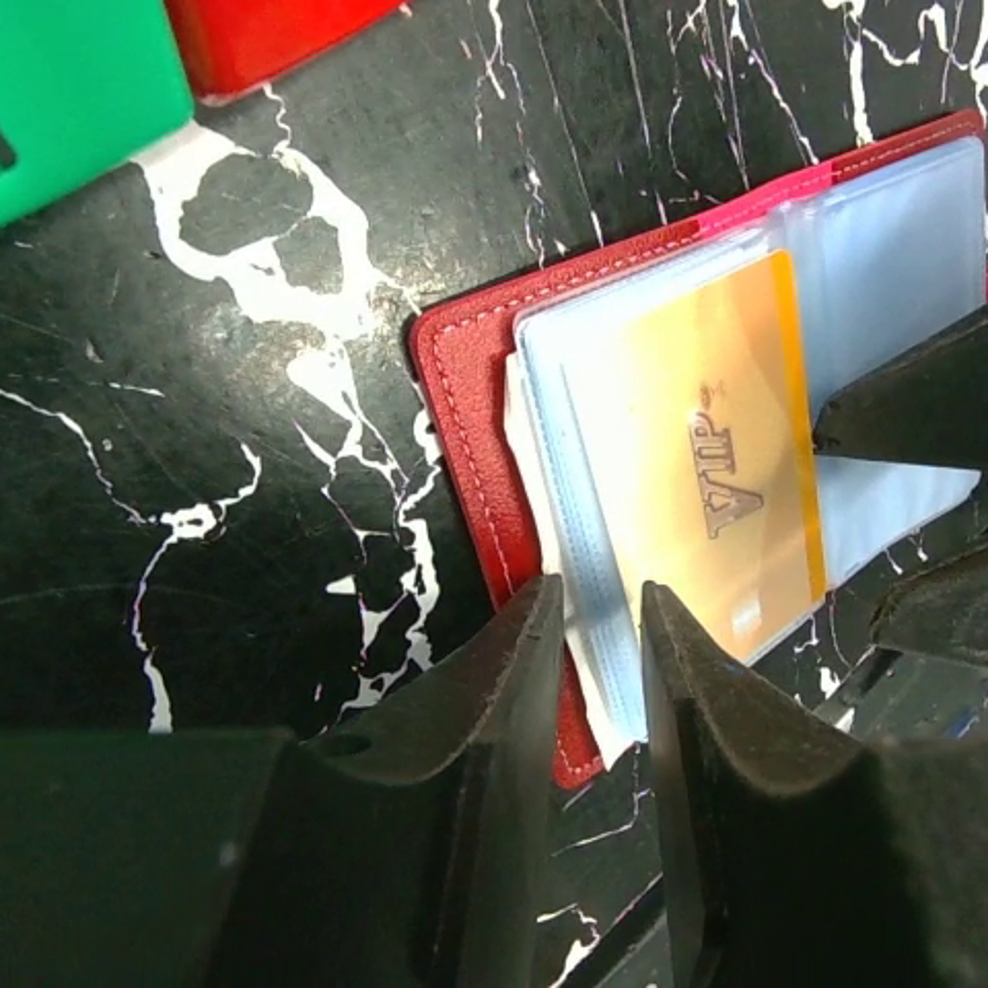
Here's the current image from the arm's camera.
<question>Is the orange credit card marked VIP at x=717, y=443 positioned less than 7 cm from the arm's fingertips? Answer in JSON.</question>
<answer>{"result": true}</answer>
